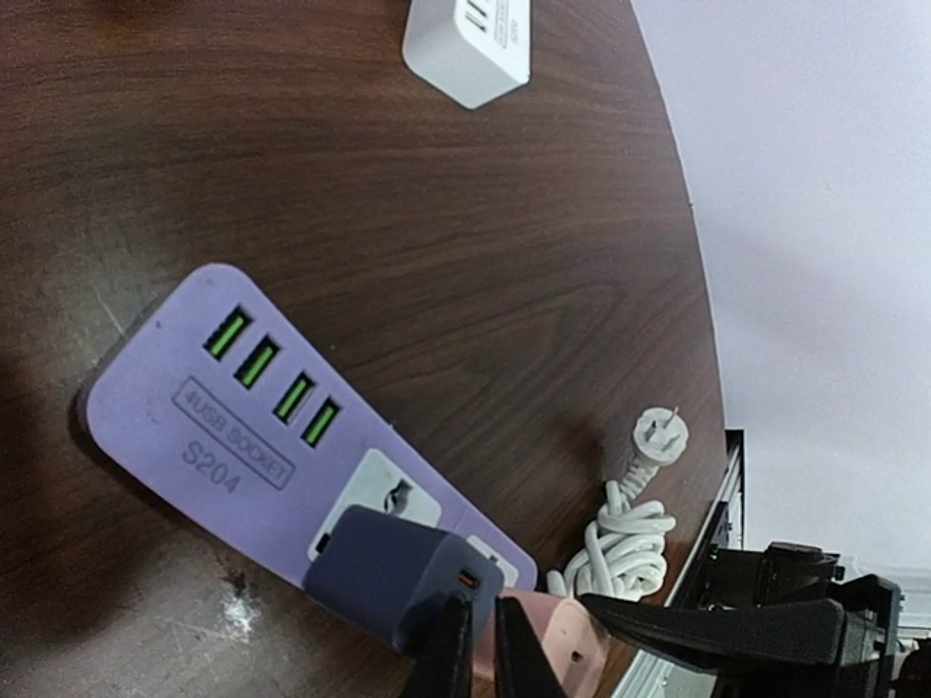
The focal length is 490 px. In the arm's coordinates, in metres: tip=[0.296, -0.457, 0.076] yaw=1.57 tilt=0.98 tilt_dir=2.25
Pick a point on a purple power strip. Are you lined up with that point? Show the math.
Purple power strip: at (169, 410)
Where the gripper would land if it went straight down: (310, 551)
Offset right in the picture ≈ -0.052 m
Offset up in the picture ≈ 0.041 m
Picture right, in the arm's axes = (cos(yaw), sin(yaw)) = (cos(1.57), sin(1.57)) = (0.001, 1.000)
Picture up, in the arm's axes = (-sin(yaw), cos(yaw)) = (-1.000, 0.001)
Move = offset right × picture right + offset up × picture up = -0.052 × (0.001, 1.000) + 0.041 × (-1.000, 0.001) = (-0.041, -0.052) m
Goal = tip + move = (0.296, -0.457) + (-0.041, -0.052) = (0.255, -0.509) m
Distance to move = √((-0.041)² + (-0.052)²) = 0.066 m
Lined up (within 0.02 m)? 0.066 ≥ 0.02, so no
